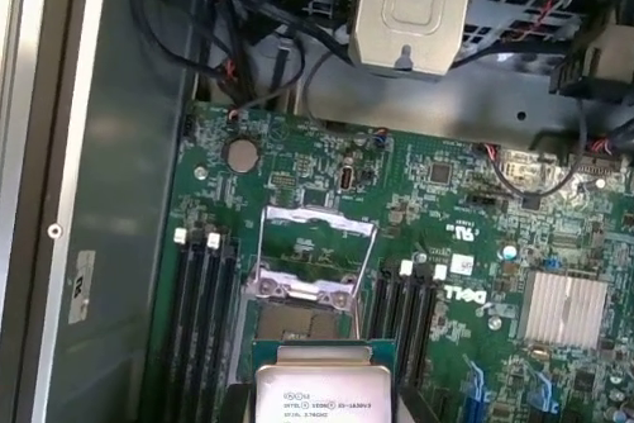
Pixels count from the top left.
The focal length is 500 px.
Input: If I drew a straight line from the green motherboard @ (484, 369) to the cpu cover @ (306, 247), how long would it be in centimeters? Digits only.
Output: 13.4
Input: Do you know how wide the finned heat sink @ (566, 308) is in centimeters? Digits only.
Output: 4.7
